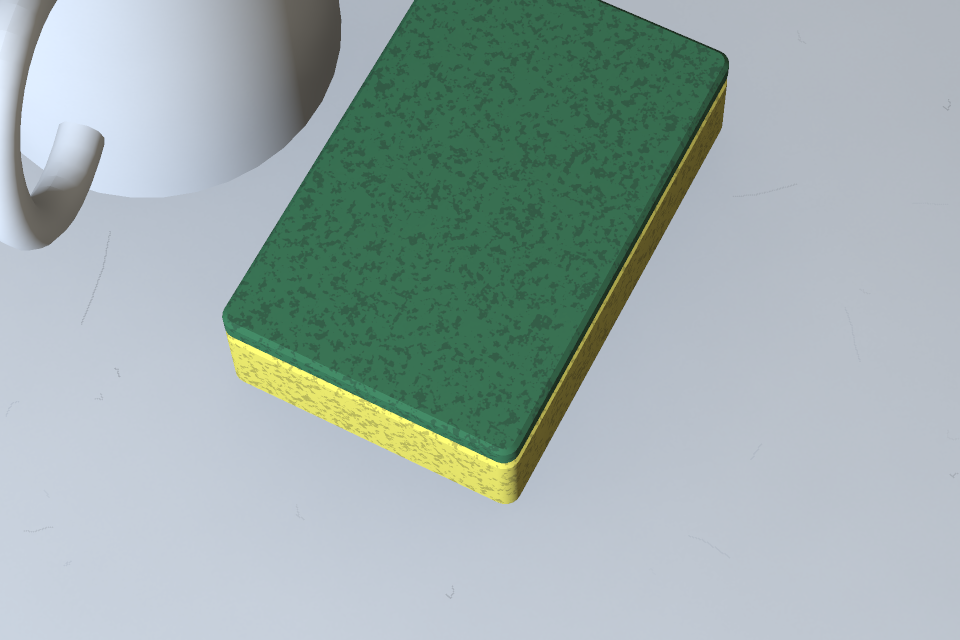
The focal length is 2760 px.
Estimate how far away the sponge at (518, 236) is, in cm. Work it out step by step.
True size: about 6.9 cm
Endpoints: (332, 134), (628, 297)
Size in pixels = sqrt((628 - 332)^2 + (297 - 134)^2) = 338 px
Distance = focal length * true size / size in pixels = 2760 * 6.9 / 338 = 56.3 cm
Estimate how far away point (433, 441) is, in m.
0.540
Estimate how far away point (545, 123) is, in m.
0.558
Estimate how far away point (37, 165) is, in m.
0.589
